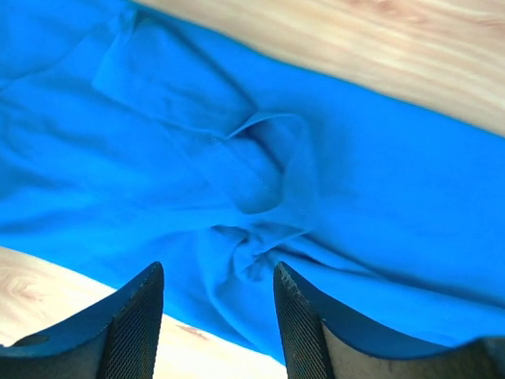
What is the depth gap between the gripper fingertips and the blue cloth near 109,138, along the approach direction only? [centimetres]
11.0
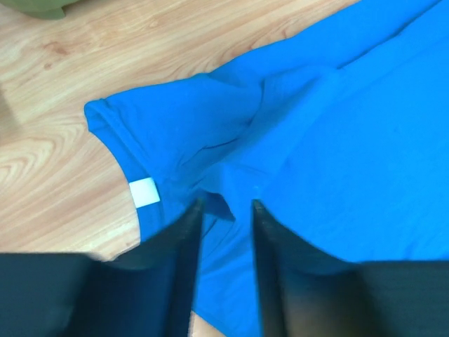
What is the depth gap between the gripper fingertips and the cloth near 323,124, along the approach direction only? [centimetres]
14.5
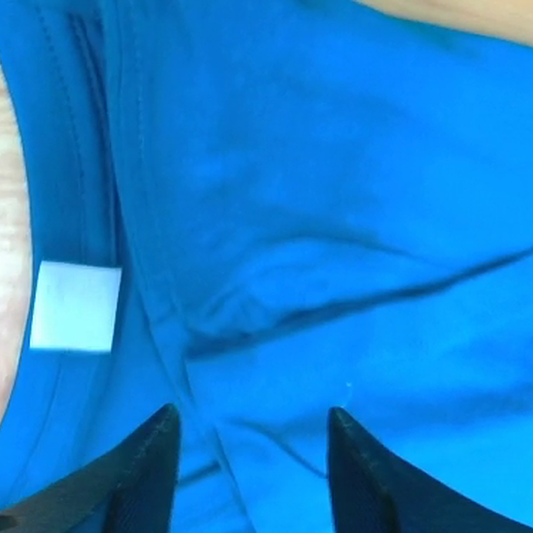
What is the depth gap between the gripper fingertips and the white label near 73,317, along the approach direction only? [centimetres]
3.0
